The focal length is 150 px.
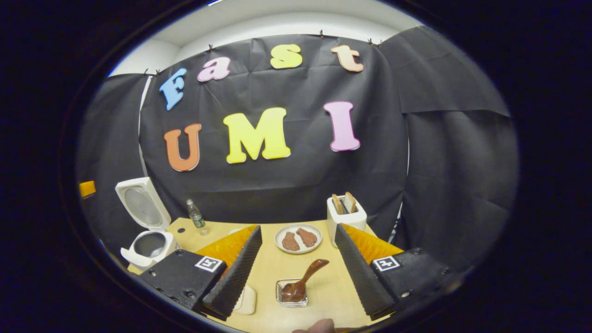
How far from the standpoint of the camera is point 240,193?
2.633ft

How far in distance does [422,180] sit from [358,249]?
0.87 meters

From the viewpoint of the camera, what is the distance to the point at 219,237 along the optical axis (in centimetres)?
60.3

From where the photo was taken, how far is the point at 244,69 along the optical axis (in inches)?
27.40

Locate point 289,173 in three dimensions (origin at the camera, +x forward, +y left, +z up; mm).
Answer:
(801, 39, -25)

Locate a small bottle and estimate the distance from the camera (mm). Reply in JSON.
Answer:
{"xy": [196, 216], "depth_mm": 574}

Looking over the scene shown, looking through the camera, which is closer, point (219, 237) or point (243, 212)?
point (219, 237)

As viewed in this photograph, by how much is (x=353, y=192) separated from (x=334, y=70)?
86.6 cm

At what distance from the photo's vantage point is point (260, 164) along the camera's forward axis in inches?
31.24

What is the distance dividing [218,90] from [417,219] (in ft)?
5.05

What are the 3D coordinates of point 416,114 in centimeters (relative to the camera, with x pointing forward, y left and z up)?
(60.0, -70.9, 36.7)

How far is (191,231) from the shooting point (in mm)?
620

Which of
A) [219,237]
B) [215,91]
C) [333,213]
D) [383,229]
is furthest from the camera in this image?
[383,229]

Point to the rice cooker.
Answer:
(147, 234)

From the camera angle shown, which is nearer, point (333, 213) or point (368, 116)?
point (333, 213)

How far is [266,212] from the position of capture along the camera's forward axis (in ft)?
2.70

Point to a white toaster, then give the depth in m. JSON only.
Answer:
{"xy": [346, 217], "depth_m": 0.464}

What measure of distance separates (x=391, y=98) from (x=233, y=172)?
112.0 cm

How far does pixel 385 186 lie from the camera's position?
0.81m

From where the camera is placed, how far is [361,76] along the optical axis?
0.71m

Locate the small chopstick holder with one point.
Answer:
(321,325)
